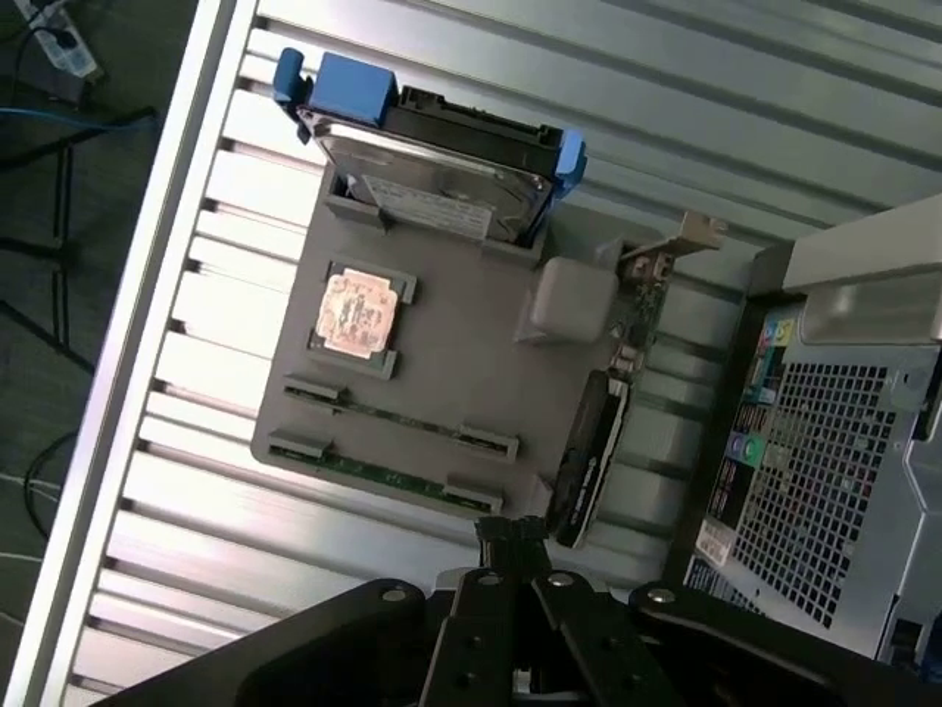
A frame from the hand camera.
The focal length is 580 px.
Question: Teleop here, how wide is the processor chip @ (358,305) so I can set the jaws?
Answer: 4.3 cm.

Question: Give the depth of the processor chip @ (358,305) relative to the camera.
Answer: 34.7 cm.

